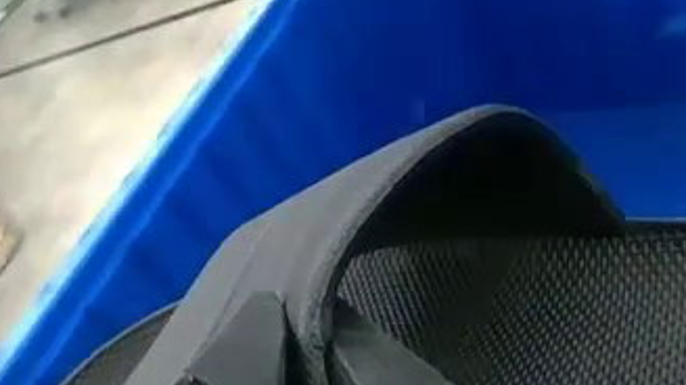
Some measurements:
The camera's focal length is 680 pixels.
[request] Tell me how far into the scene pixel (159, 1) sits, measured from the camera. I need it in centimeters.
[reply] 379.3 centimeters
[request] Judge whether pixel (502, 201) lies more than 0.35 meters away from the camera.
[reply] no
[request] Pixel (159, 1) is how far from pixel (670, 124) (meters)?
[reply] 3.710 meters
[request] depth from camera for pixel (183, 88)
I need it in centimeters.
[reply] 287.4 centimeters
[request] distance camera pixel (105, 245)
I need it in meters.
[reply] 0.268 meters
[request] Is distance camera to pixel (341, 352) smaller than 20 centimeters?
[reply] yes
